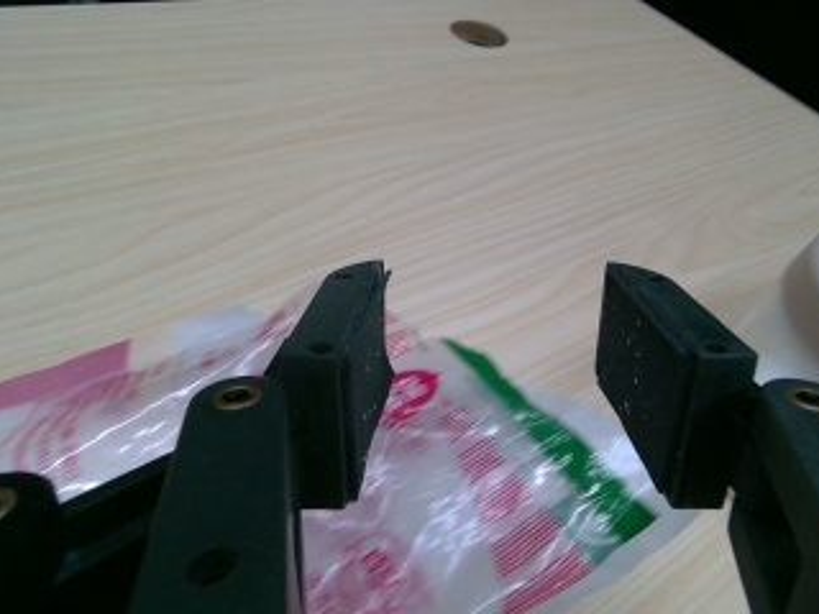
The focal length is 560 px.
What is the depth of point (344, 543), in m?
0.144
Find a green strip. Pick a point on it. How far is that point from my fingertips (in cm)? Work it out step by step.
Where the fingertips would meet: at (505, 343), depth ≈ 11.4 cm
Green strip: at (628, 518), depth ≈ 14.8 cm
Ahead = object depth - fingertip depth = 14.8 - 11.4 = 3.4 cm
Right of the fingertips ≈ 3.6 cm
Down from the fingertips ≈ 4.9 cm
Total distance = √(ahead² + right² + down²) = √(3.4² + 3.6² + 4.9²) = 7.0 cm
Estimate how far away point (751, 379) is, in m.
0.078
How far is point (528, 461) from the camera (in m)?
0.161
